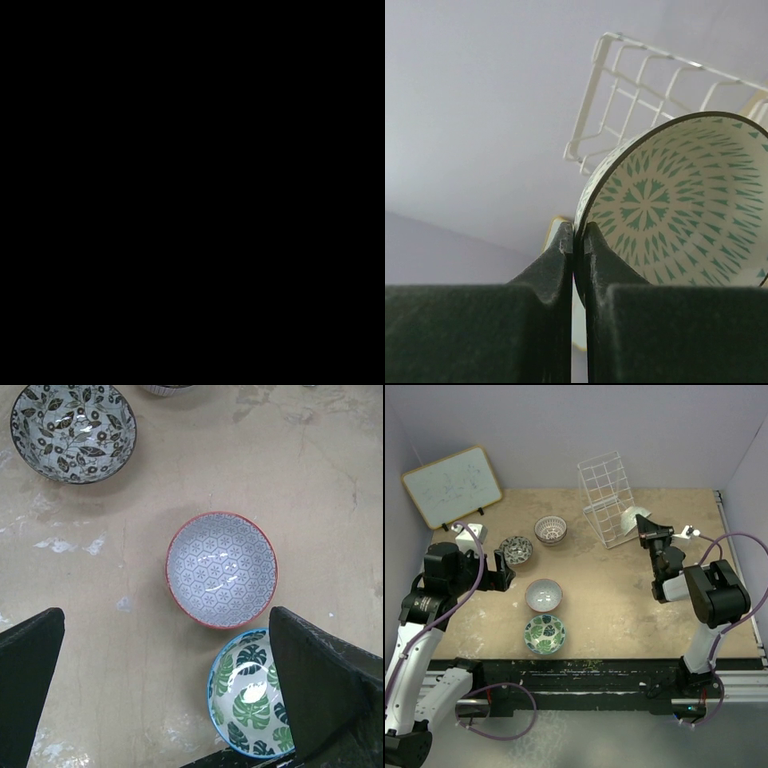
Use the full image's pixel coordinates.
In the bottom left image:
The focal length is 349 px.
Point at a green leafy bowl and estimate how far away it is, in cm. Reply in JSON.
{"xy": [252, 701], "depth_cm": 37.7}
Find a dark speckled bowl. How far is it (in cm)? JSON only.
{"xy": [73, 427], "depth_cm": 37.7}
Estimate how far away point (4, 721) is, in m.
0.102
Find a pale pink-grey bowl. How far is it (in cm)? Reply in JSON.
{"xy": [221, 570], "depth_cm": 37.3}
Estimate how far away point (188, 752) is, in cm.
36.4
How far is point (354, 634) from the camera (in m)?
0.432
